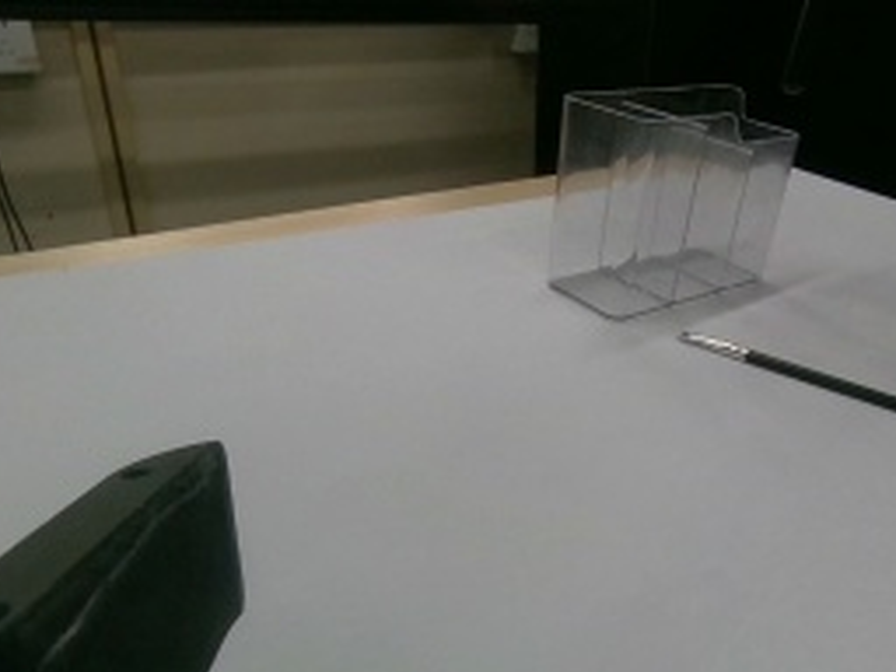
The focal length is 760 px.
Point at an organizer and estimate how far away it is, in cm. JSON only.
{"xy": [673, 166], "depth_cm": 35.2}
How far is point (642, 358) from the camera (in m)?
0.354
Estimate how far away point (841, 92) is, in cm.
96.3
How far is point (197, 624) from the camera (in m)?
0.081
